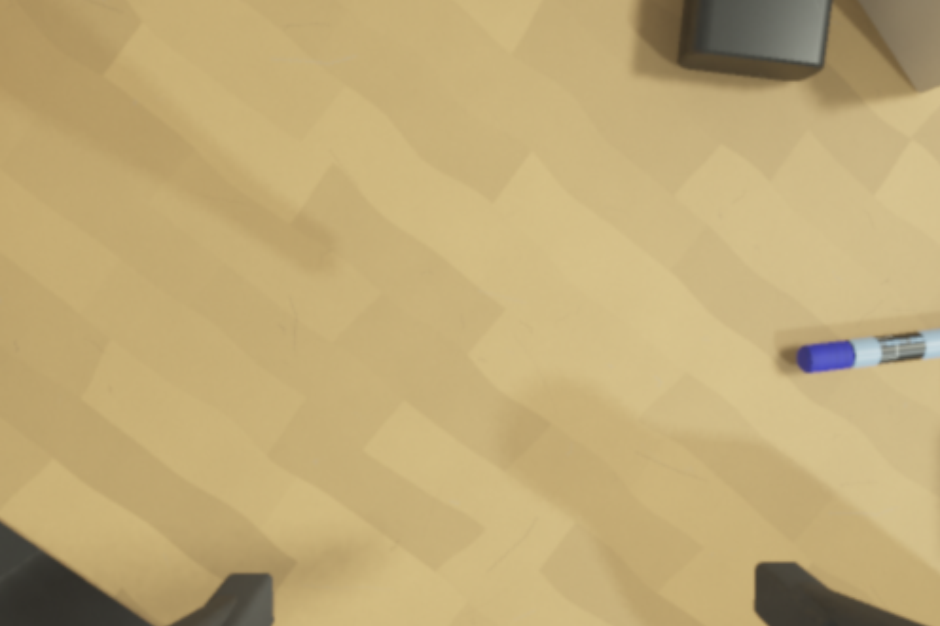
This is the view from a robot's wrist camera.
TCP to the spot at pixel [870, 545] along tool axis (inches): 3.6
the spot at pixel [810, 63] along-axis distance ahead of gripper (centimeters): 7.3
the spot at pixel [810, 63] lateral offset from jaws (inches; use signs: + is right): 3.3
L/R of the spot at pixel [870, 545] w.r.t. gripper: right
